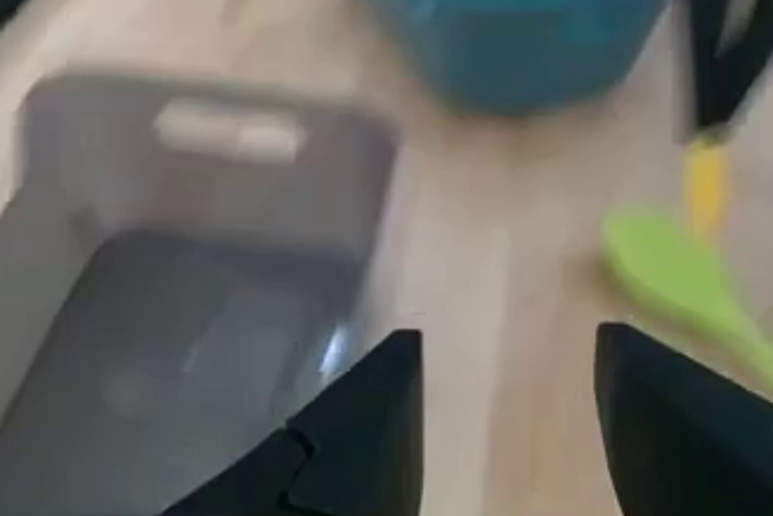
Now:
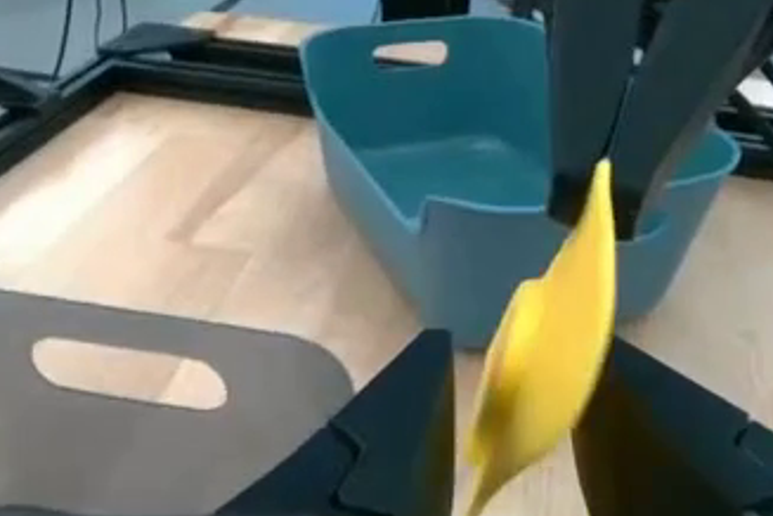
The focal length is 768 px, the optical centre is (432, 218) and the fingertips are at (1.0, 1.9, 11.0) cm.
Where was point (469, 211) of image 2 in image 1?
[474, 9]
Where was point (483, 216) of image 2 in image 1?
[486, 14]
